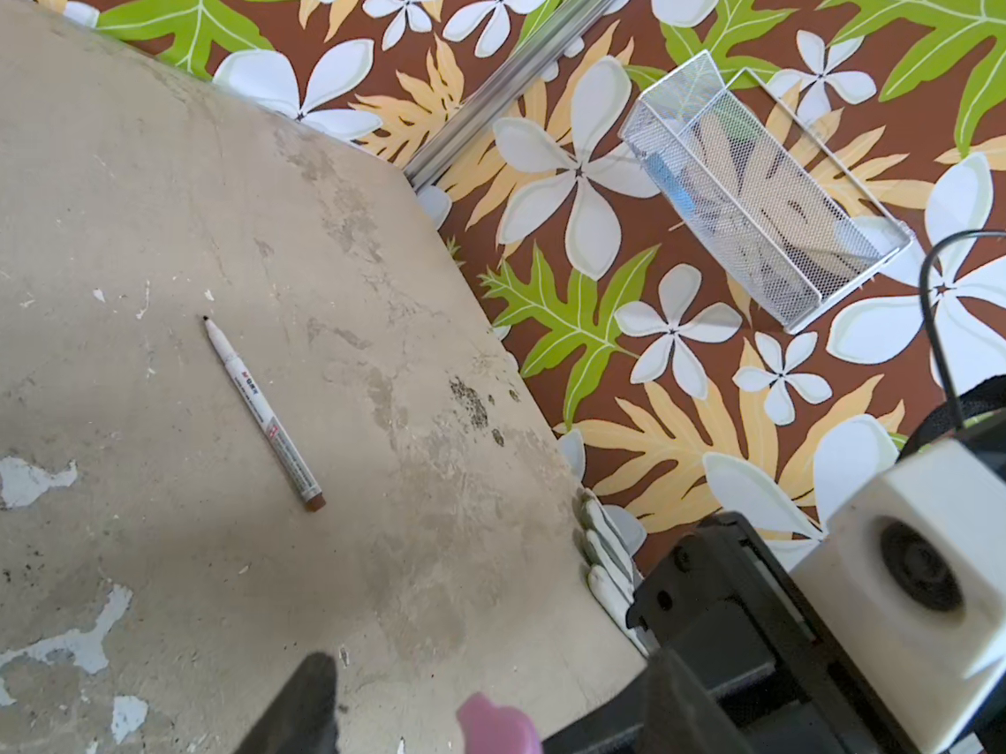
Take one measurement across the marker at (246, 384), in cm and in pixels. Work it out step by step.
Real size ≈ 13.0 cm
Opposite edges: (207, 317), (320, 509)
Apparent size = √((320 - 207)² + (509 - 317)²) = 223 px
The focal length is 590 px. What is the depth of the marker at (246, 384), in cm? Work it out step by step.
Distance = focal length × real size / apparent size = 590 × 13.0 / 223 = 34.4 cm
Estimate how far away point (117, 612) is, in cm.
24.5
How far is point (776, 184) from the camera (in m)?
0.669
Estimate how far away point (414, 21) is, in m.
0.654
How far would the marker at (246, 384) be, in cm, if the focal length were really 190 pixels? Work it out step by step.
Distance = focal length × real size / apparent size = 190 × 13.0 / 223 = 11.1 cm
